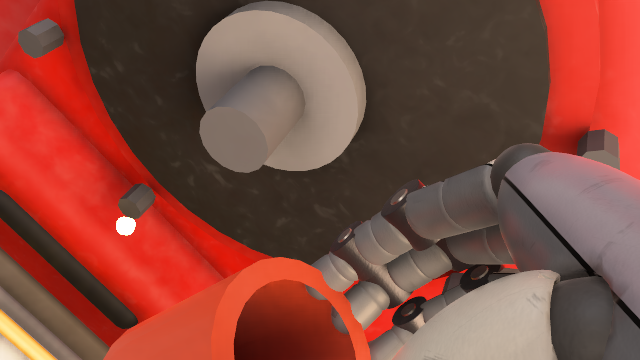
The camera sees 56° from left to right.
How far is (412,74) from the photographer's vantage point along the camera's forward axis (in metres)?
0.57

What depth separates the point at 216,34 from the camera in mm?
594

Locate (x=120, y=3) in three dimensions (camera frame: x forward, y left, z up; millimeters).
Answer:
(649, 215, 190)

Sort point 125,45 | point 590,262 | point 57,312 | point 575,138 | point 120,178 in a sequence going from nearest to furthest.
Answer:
point 590,262
point 57,312
point 575,138
point 125,45
point 120,178

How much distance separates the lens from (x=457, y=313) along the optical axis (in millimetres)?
83

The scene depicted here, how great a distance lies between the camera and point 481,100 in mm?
558

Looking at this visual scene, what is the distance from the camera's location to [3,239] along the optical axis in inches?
43.33

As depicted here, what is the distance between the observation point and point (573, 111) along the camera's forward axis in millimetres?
549

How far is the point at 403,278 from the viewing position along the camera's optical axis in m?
0.17

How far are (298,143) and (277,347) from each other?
0.45 m

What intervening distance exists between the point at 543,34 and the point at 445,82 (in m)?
0.10

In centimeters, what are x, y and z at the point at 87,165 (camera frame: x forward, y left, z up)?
(86.9, 33.5, 2.1)

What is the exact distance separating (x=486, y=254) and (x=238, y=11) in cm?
48.1

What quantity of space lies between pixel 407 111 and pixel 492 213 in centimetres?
47.7

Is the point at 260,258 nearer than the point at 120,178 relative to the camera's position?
Yes

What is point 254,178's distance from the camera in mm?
723

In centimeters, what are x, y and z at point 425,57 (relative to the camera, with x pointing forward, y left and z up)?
(55.4, -9.7, 11.3)

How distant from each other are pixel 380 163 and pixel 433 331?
561 mm

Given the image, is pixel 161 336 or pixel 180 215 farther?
pixel 180 215

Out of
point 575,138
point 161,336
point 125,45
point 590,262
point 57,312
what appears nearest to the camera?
point 590,262

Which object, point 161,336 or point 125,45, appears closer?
point 161,336

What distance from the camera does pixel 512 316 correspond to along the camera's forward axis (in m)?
0.08

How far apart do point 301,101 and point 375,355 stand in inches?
17.55
